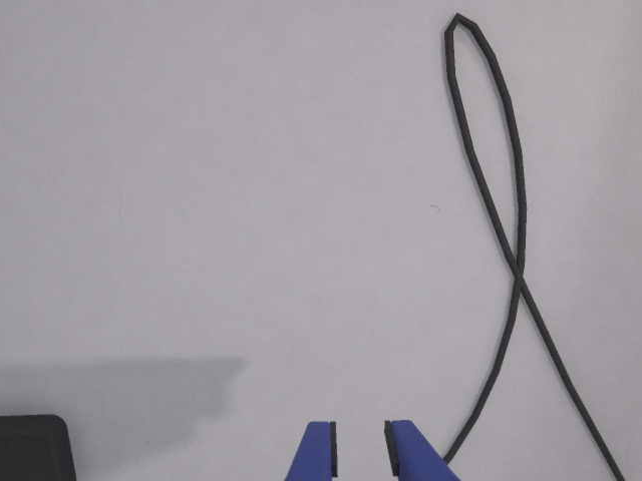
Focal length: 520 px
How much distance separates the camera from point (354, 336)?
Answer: 24.5 cm
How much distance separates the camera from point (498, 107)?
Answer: 21.9 cm
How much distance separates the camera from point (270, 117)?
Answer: 22.1 cm
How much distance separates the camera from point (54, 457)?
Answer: 24.8 cm
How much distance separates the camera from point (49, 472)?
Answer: 26.0 cm
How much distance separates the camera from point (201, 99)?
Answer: 21.9 cm
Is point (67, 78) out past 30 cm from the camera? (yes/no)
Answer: no
